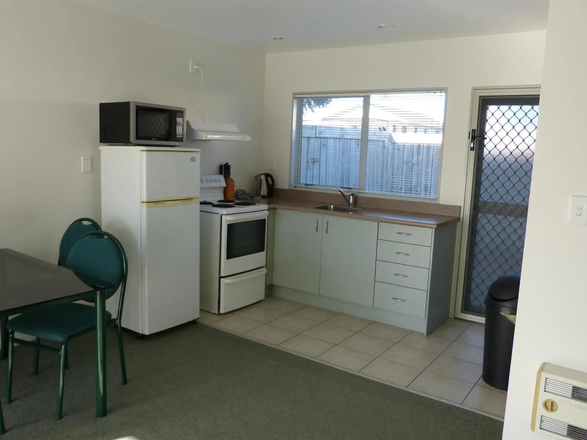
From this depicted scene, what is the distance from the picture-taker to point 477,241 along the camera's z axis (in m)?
4.17

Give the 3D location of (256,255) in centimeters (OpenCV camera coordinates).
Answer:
(-32, 30, 425)

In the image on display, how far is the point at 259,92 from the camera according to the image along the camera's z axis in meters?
5.11

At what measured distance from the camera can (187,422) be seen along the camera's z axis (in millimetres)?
2483

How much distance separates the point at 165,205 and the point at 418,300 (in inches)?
80.3

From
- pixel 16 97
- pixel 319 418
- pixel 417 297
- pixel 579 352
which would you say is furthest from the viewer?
pixel 417 297

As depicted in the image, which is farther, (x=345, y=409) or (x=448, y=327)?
(x=448, y=327)

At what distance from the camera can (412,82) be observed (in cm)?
428

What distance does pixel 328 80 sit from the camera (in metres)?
4.75

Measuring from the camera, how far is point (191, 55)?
4.25m

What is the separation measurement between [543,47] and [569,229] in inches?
92.4

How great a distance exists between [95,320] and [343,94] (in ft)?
10.5

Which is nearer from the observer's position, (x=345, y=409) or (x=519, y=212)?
(x=345, y=409)

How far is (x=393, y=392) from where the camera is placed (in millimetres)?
2922

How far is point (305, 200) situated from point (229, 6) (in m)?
2.16

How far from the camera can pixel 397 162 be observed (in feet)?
14.7

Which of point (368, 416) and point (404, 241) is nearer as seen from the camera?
point (368, 416)

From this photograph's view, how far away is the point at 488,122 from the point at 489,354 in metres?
1.93

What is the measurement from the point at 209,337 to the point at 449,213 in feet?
7.30

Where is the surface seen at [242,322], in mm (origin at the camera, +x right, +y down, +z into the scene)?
(-410, 821, 3930)

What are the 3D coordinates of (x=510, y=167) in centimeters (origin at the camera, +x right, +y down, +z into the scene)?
(175, -43, 397)

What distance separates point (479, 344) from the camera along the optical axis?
374 cm

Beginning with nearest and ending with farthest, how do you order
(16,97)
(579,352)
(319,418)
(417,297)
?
1. (579,352)
2. (319,418)
3. (16,97)
4. (417,297)
